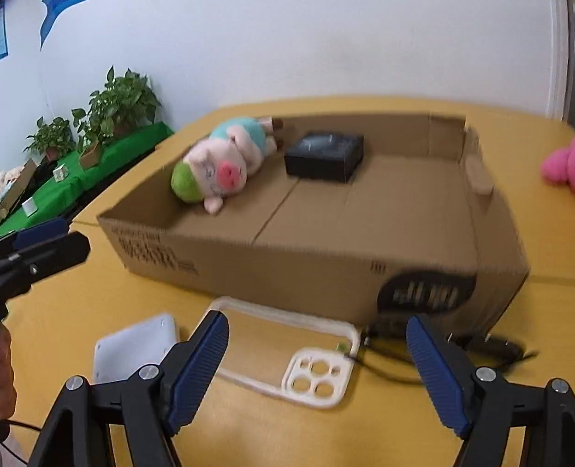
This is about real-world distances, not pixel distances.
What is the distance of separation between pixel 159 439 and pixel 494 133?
74.1cm

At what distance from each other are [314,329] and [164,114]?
4.507 feet

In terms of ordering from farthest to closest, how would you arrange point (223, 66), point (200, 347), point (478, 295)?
point (223, 66) > point (478, 295) > point (200, 347)

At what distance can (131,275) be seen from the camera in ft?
1.153

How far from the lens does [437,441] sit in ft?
0.450

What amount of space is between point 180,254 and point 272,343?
11.7 cm

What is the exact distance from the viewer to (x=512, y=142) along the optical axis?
1.520ft

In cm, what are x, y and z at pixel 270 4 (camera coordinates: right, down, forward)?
(-8.6, -80.7, 76.2)

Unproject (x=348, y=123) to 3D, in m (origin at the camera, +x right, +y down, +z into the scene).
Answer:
(0.101, -0.189, 0.450)

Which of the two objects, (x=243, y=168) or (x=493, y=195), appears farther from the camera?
(x=243, y=168)

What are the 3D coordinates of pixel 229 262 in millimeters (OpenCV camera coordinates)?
(-48, 23, 228)

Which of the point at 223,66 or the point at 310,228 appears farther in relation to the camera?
the point at 223,66

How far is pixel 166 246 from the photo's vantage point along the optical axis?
0.255 meters

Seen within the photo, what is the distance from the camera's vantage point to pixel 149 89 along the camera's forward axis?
1.131 m

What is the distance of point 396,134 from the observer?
42.5 cm

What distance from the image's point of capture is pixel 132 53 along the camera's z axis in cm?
104.9

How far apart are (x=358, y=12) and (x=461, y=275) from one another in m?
0.931

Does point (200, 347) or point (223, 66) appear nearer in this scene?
point (200, 347)

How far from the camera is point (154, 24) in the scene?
0.919m

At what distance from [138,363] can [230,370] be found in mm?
89

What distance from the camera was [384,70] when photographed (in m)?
0.798

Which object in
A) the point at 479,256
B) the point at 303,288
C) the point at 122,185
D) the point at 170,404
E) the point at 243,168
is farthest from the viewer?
the point at 122,185

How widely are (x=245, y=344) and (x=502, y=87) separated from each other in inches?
40.78
